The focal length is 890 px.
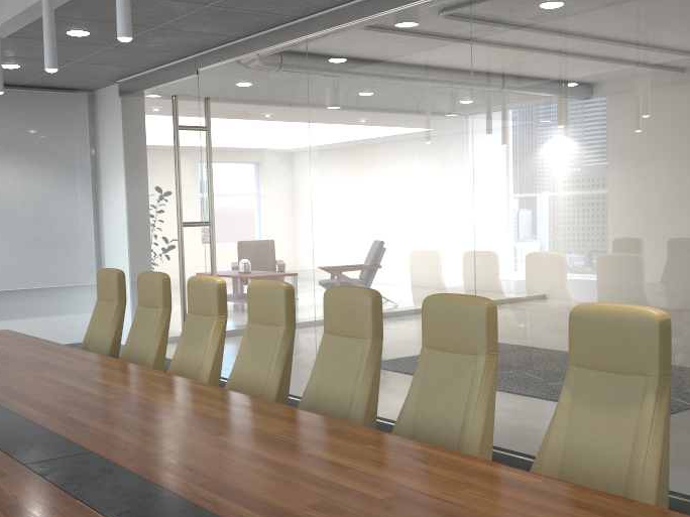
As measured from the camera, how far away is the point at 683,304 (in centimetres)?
509

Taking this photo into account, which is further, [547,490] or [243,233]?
[243,233]

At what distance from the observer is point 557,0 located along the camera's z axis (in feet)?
18.7

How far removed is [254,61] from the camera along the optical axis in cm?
859

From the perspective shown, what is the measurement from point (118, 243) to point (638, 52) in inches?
307

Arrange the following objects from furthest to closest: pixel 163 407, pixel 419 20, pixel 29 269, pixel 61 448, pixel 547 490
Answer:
pixel 29 269 > pixel 419 20 > pixel 163 407 > pixel 61 448 > pixel 547 490

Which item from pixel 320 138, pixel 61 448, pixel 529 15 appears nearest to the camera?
pixel 61 448

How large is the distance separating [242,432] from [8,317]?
27.9 ft

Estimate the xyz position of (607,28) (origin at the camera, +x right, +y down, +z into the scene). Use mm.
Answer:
(1578, -1379, 5418)

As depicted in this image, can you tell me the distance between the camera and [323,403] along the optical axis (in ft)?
15.5

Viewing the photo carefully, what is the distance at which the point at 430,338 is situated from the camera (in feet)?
13.7

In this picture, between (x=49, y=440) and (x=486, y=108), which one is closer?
(x=49, y=440)

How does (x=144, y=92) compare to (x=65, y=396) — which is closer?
(x=65, y=396)

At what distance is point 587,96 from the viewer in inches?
219

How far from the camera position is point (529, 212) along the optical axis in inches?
235

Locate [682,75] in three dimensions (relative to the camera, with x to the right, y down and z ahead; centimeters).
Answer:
(189, -103, 504)

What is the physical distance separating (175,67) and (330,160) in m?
3.01

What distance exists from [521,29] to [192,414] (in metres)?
3.47

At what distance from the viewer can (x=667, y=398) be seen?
10.8ft

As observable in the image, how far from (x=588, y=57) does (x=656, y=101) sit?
1.87 ft

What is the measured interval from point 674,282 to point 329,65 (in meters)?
3.69

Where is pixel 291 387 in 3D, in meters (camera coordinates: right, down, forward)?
(-0.51, 1.22, 8.38)

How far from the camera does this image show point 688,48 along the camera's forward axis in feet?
16.4
